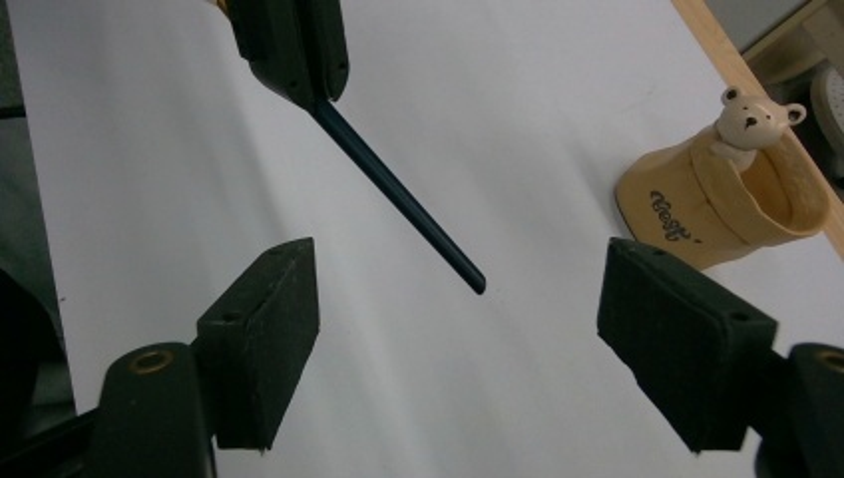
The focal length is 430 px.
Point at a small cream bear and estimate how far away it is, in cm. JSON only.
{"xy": [755, 120], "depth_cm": 20.6}
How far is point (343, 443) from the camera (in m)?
0.191
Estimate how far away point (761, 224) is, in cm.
21.9
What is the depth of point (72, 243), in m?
0.188
